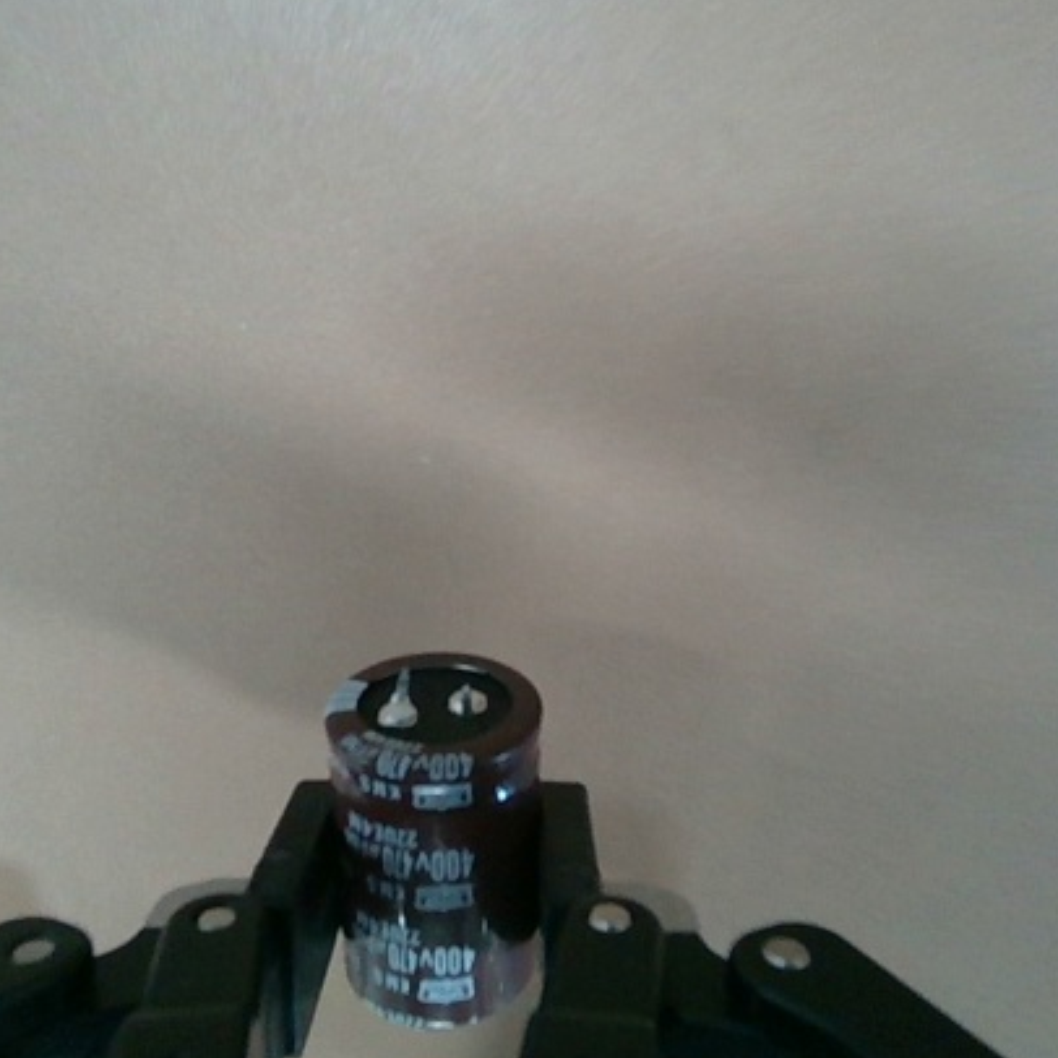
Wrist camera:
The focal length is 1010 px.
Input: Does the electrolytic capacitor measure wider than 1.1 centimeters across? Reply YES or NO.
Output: YES
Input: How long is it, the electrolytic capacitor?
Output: 5.0 centimeters
